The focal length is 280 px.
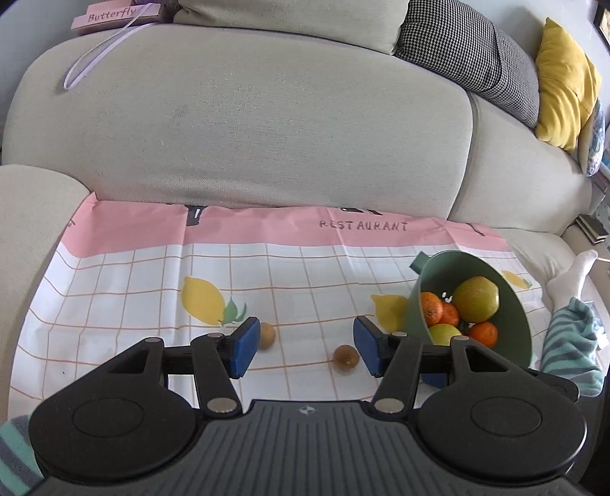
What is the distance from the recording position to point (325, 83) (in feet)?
1.300

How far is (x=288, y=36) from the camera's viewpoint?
36.4 cm

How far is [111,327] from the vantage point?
25.5cm

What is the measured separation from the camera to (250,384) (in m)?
0.261

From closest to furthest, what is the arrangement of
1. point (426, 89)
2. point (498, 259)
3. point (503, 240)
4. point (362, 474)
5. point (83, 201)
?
point (362, 474) < point (83, 201) < point (426, 89) < point (498, 259) < point (503, 240)

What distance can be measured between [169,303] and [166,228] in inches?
4.80

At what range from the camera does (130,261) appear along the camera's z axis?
320 millimetres

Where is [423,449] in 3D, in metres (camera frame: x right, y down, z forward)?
(0.024, 0.040, 0.045)

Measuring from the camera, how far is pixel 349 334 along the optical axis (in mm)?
318

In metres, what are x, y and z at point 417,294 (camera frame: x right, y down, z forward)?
(0.116, 0.041, 0.281)

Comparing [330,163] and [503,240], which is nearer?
[330,163]

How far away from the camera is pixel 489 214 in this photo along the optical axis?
0.619 meters

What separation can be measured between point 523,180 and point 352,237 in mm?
574

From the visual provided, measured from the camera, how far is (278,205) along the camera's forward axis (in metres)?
0.474

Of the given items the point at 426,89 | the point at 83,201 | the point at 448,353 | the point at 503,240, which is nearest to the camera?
the point at 448,353

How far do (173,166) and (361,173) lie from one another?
318mm

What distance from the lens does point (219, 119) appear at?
38.1cm

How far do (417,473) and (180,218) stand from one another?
0.407 meters

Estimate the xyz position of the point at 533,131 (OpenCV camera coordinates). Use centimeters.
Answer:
(65.5, -35.9, 56.5)

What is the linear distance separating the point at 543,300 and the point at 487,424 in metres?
0.654

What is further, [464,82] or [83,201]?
[464,82]

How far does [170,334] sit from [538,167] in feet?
3.099

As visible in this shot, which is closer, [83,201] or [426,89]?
[83,201]
